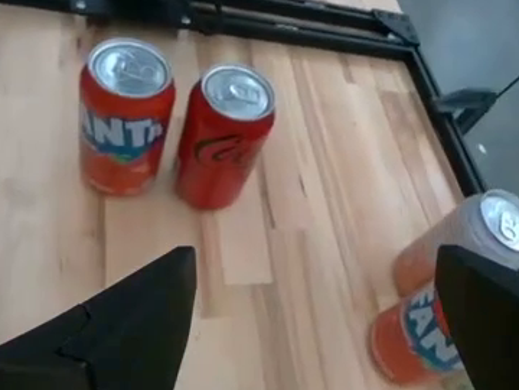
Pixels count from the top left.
A grasp on the red cola can at (231, 100) requires a jaw opening of about 2 inches.
The red cola can at (231, 100) lies at roughly 13 inches from the camera.
